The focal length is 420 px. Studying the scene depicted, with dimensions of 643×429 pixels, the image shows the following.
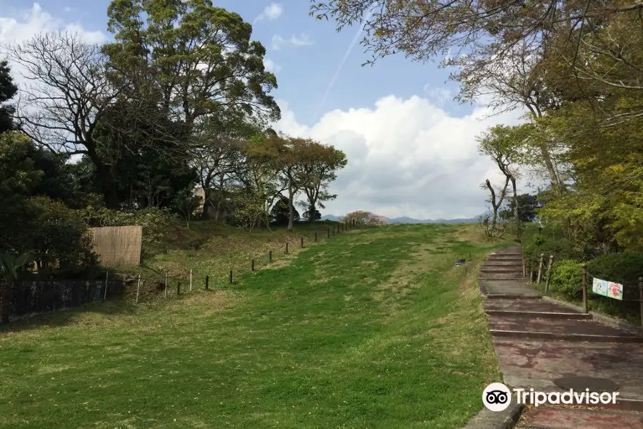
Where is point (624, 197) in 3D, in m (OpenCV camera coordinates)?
(6.93, -0.38, 9.60)

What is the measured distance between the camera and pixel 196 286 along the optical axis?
1953 cm

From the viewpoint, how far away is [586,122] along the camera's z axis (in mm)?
7406

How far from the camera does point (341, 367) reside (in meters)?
7.70

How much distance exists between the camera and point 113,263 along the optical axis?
19.3 meters

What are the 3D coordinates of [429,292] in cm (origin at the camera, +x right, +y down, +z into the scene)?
(415, 297, 1609)

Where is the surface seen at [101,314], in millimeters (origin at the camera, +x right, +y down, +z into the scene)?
(-7612, 3467, 14484)

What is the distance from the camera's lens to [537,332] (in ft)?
29.3

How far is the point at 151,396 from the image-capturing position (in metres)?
6.52

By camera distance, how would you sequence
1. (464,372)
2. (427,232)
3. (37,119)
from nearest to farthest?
(464,372)
(37,119)
(427,232)

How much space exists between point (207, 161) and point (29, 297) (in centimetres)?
2048

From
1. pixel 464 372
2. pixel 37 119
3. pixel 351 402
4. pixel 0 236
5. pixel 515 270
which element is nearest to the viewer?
pixel 351 402

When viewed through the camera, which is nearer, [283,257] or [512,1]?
[512,1]

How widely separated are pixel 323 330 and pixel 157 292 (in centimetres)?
922

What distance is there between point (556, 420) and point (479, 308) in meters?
6.10

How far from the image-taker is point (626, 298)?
30.9ft

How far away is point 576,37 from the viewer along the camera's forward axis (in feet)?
23.5

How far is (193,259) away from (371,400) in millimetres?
19738

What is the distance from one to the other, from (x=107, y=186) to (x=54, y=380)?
22417 mm

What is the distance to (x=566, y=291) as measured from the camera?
11516mm

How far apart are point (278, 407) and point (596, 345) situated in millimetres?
6501

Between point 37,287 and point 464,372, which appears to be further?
point 37,287

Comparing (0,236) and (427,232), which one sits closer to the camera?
(0,236)
